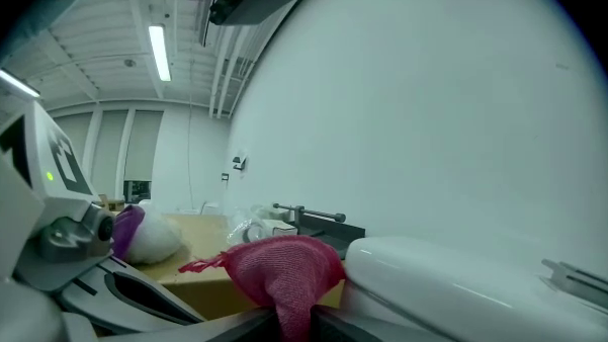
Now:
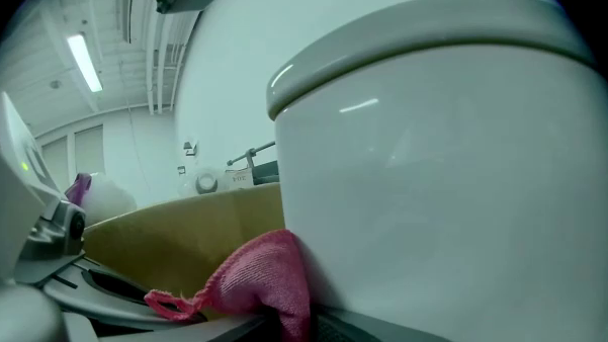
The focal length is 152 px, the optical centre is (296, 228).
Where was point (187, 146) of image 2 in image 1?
[237, 160]
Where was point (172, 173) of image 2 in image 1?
[216, 178]
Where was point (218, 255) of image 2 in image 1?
hidden
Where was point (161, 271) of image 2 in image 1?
hidden
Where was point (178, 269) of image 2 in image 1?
hidden
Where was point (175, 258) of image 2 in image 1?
hidden
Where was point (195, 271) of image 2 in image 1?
hidden
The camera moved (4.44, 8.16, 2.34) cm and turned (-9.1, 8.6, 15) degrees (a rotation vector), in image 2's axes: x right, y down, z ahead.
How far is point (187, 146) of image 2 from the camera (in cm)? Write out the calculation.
In image 1: (237, 160)
Lens distortion: too large to triangulate
Estimated depth ≈ 109.4 cm
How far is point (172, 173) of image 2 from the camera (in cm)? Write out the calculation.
In image 1: (216, 178)
Lens distortion: too large to triangulate
Estimated depth ≈ 248.9 cm
